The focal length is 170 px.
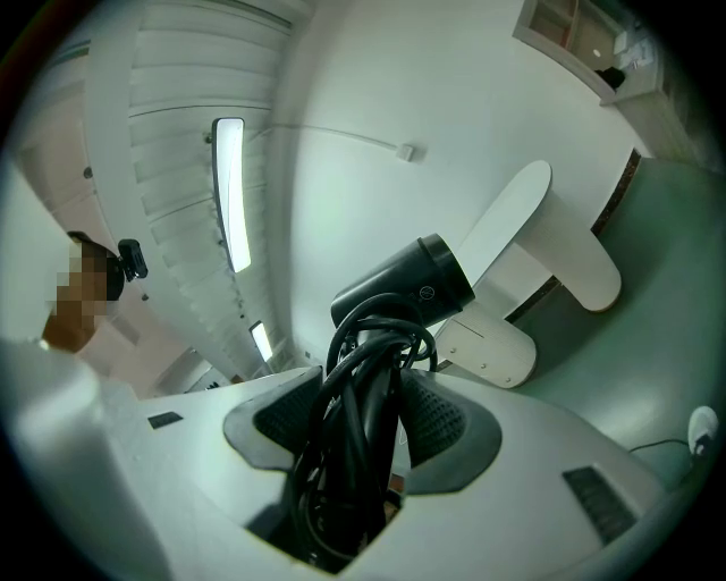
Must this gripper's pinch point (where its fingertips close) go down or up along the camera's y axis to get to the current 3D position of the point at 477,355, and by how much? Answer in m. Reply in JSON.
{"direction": "down", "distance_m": 0.322}

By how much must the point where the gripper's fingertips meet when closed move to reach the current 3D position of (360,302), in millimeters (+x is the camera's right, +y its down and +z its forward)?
(5, -41, 26)

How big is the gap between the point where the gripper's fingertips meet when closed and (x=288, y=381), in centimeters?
4.5

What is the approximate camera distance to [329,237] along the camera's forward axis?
1498mm

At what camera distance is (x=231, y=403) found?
0.156ft

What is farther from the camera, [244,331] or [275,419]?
[244,331]

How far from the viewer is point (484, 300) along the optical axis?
1.145m

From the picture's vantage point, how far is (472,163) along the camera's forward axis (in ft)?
2.434

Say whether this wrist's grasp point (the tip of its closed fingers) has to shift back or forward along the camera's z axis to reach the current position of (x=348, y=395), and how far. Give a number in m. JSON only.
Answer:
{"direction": "back", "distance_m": 0.027}

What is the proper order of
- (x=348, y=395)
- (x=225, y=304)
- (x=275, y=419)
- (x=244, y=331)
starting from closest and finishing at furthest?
(x=275, y=419)
(x=348, y=395)
(x=225, y=304)
(x=244, y=331)

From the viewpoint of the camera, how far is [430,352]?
10.5 centimetres

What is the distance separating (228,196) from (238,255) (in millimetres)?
507

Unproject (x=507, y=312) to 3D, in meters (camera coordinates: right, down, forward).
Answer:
(1.134, 0.202, 1.097)

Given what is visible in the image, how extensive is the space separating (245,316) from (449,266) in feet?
9.038

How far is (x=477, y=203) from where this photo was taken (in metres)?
0.849

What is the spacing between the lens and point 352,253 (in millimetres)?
1486

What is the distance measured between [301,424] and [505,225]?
2.718 feet

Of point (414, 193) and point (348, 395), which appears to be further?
point (414, 193)

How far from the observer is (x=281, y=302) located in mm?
2615

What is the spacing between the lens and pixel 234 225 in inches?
41.99

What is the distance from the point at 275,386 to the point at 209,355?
8.129 feet

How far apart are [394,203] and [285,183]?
1040 mm

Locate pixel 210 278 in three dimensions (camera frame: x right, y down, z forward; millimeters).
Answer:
(-1552, -84, 1408)

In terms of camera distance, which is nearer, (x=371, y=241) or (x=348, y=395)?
(x=348, y=395)

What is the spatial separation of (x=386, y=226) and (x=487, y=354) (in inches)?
41.50

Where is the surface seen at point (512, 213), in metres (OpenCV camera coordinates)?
(0.590, -0.288, 0.517)

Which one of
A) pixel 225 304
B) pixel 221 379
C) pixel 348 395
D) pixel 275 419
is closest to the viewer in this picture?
pixel 275 419
